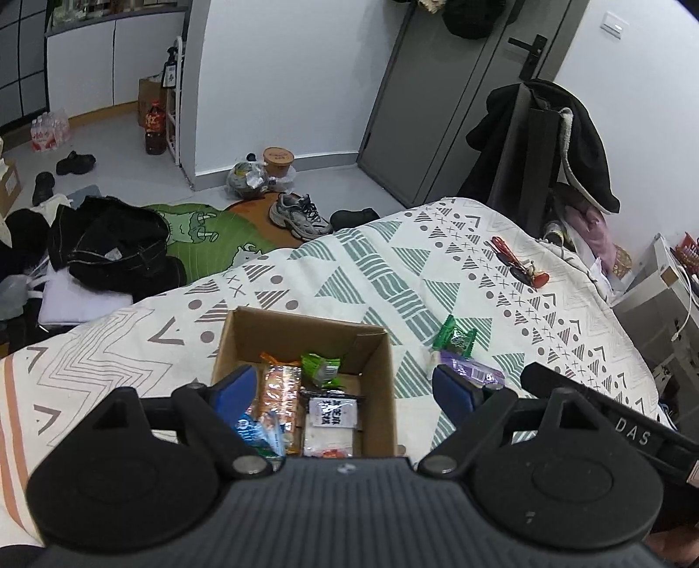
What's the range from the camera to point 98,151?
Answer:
Looking through the camera, point 98,151 is about 1.26 m away.
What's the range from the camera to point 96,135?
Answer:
Looking through the camera, point 96,135 is about 1.35 m away.
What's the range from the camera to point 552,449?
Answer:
Looking through the camera, point 552,449 is about 0.06 m away.
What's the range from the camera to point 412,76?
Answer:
Looking through the camera, point 412,76 is about 1.26 m away.
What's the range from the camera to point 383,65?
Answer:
Looking through the camera, point 383,65 is about 1.31 m away.
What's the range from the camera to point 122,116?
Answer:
Looking through the camera, point 122,116 is about 1.54 m away.
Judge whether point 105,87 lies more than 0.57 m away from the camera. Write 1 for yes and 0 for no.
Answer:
1
